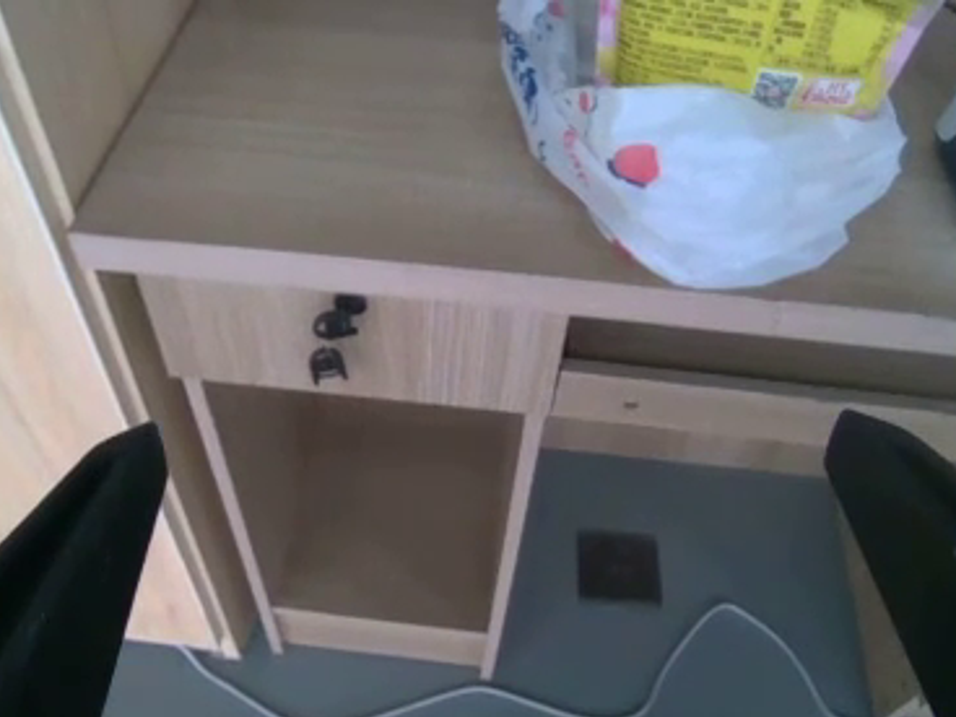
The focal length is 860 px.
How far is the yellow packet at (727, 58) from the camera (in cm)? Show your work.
Actual size ≈ 15.9 cm
Opposite edges: (598, 58), (905, 58)
Apparent size = 905 − 598 = 307 px
Depth = focal length × actual size / apparent size = 860 × 15.9 / 307 = 44.5 cm
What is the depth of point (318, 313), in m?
0.564
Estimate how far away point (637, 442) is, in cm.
125.4
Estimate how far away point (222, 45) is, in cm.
64.8
